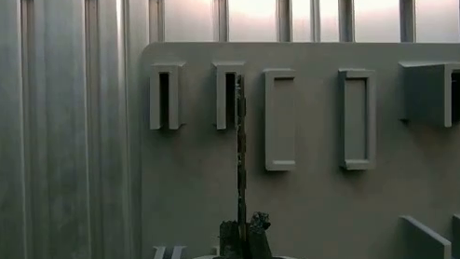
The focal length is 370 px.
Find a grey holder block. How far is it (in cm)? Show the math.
Position in the image: (356, 82)
Edge pixels: (357, 69), (357, 170)
Apparent size = 170 - 69 = 101 px
Physical size ≈ 5.8 cm
Distance from the camera = focal length · physical size / apparent size = 370 · 5.8 / 101 = 21.2 cm
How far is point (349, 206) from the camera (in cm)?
22.5
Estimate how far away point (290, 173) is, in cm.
22.4
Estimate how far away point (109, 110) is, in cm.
22.6
